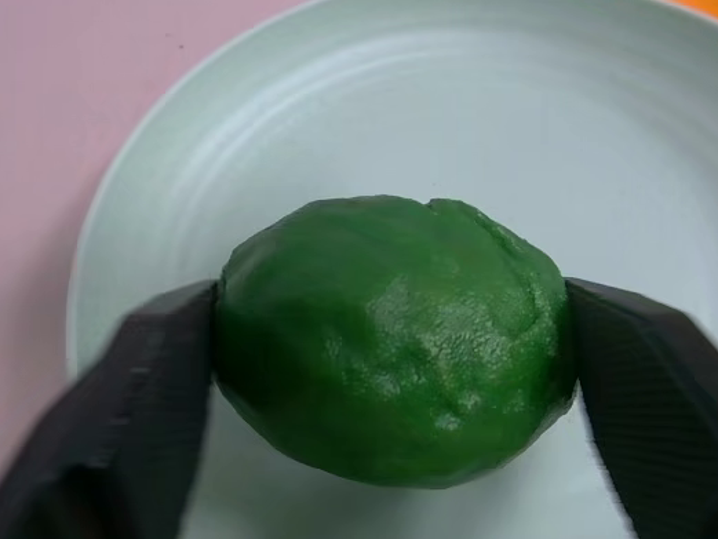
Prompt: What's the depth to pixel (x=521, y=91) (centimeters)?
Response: 16.6 cm

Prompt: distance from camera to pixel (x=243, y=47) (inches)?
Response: 6.6 in

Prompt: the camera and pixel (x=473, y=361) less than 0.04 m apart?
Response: no

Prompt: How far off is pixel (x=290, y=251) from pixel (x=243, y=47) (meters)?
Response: 0.107 m

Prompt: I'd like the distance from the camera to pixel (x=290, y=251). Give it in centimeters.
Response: 8.9 cm

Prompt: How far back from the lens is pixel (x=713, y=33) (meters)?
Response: 0.148 m

